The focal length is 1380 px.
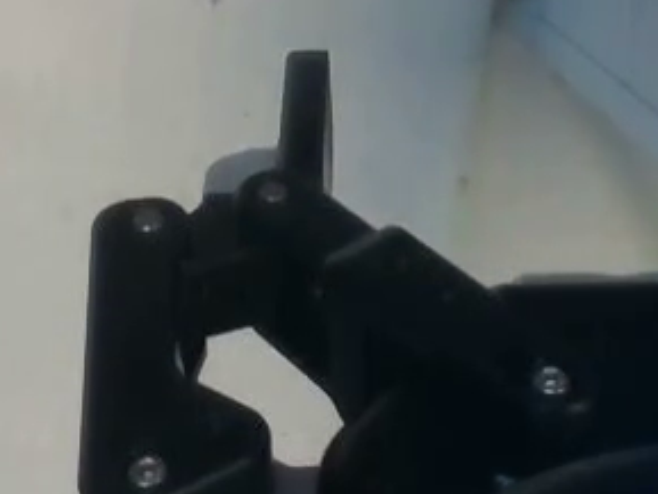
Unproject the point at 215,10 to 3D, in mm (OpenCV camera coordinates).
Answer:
(-45, -94, 553)

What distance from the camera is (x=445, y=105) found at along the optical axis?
617 millimetres

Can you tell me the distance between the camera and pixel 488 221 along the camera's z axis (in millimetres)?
663

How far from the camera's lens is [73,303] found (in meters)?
0.603

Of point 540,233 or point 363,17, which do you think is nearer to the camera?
point 363,17

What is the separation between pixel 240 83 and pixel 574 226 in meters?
0.202

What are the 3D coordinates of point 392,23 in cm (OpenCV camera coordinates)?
(2.7, -9.4, 58.4)

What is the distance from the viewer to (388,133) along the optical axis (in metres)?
0.614

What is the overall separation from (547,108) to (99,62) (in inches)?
8.30

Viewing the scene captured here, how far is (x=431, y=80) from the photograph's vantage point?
1.989ft

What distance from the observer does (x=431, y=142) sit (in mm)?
625

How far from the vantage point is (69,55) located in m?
0.542

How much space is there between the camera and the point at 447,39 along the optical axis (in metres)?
0.598

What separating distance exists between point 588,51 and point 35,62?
216mm

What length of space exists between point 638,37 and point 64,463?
326 millimetres

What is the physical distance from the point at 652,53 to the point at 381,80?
0.436 feet

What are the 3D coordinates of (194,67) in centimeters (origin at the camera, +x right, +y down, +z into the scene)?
(-5.4, -7.3, 56.4)

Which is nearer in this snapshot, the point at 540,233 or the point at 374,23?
the point at 374,23

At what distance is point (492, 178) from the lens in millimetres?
649

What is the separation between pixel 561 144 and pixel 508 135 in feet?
0.100
